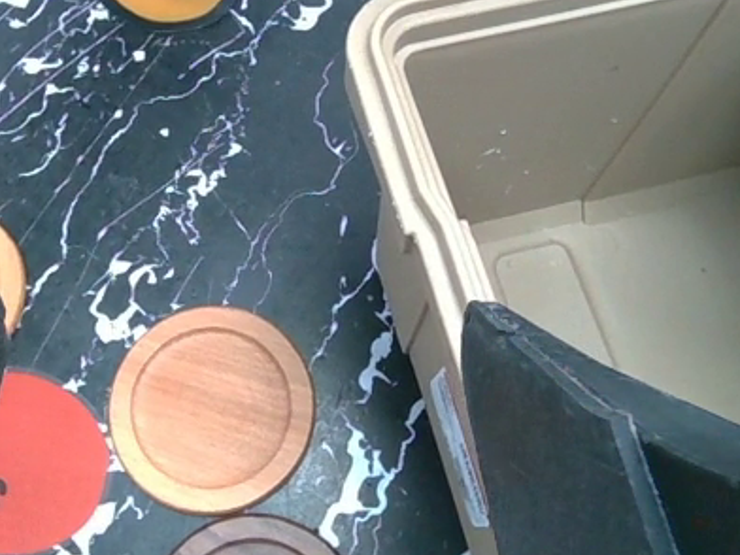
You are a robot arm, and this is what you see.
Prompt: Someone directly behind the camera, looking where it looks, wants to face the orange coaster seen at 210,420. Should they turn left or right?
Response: left

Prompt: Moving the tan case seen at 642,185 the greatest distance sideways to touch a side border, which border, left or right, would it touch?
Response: left

